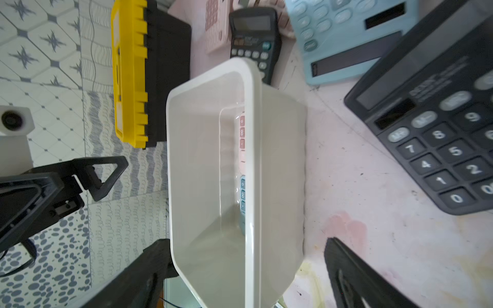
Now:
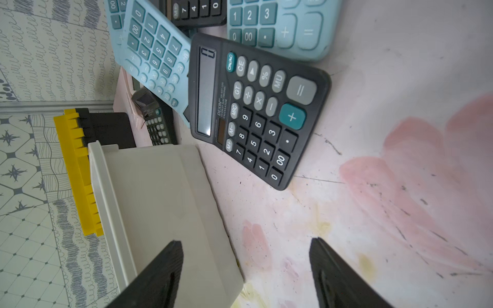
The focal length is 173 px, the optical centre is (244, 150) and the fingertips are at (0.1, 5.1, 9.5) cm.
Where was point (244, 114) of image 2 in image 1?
[475, 112]
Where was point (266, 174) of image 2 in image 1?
[447, 190]
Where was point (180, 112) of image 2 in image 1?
[308, 59]
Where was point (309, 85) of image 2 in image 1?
out of view
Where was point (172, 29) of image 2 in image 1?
out of view
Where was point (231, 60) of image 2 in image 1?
out of view
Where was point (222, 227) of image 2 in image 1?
[301, 202]
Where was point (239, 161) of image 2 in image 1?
[399, 157]
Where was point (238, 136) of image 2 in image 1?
[428, 132]
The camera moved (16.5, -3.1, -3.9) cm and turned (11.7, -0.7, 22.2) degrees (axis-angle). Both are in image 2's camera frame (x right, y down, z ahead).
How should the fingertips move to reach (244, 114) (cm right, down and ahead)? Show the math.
Match in image 1: (475, 112)
Lens distortion: small
With the camera's turn undone = (475, 112) rotated by (-11.7, 0.7, -22.2) degrees = (441, 67)
Shift in x = 441 - 244 = 197 px
Pixels from centre = 441 - 244 = 197 px
Depth = (focal length * move right - pixels from centre * move ahead) / shift = (173 * 16.5 - 197 * (-3.9)) / 197 = (2854.5 - (-768.3)) / 197 = 3622.8 / 197 = 18.4 cm
Right of the camera ≈ 0.1 cm
Down from the camera ≈ -3.6 cm
Offset = (right, down, depth) - fingertips = (0.1, -3.6, 18.4) - (0.1, 5.1, 9.5) = (0.0, -8.7, 8.9) cm
Would the fingertips close on that exact spot? no
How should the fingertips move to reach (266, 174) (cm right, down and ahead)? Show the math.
Match in image 1: (447, 190)
Lens distortion: small
With the camera's turn undone = (447, 190) rotated by (-11.7, 0.7, -22.2) degrees = (463, 143)
Shift in x = 463 - 266 = 197 px
Pixels from centre = 463 - 244 = 219 px
Depth = (focal length * move right - pixels from centre * move ahead) / shift = (173 * 16.5 - 219 * (-3.9)) / 197 = (2854.5 - (-854.1)) / 197 = 3708.6 / 197 = 18.8 cm
Right of the camera ≈ 2.5 cm
Down from the camera ≈ 2.4 cm
Offset = (right, down, depth) - fingertips = (2.5, 2.4, 18.8) - (0.1, 5.1, 9.5) = (2.4, -2.7, 9.3) cm
Would the fingertips close on that exact spot? no
